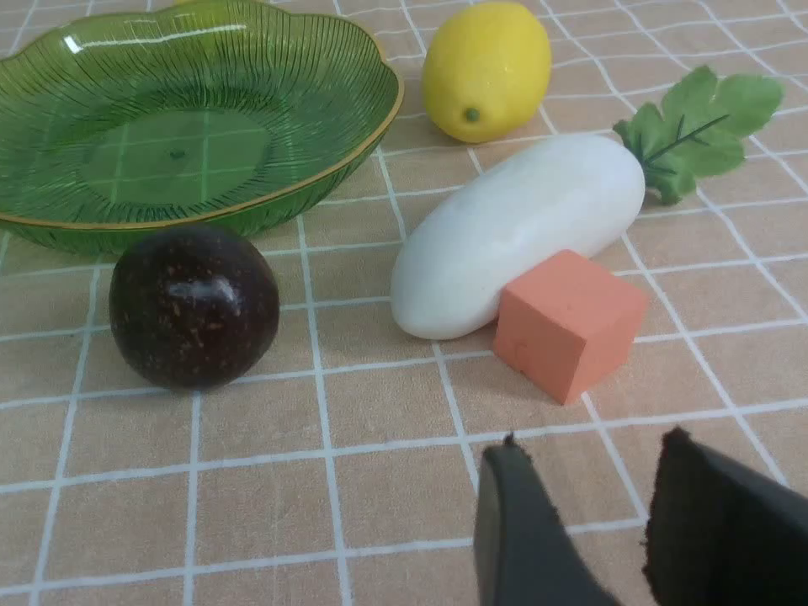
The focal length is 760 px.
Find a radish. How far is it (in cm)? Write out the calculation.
Pixel: (556, 200)
Edge pixels: (547, 139), (612, 243)
Size in the image = √((612 − 547)² + (243 − 139)²) = 123 px
True size ≈ 4.9 cm
Depth = focal length × true size ÷ size in the image = 760 × 4.9 ÷ 123 = 30.3 cm
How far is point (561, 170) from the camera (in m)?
0.290
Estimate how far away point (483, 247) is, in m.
0.273
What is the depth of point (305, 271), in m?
0.349
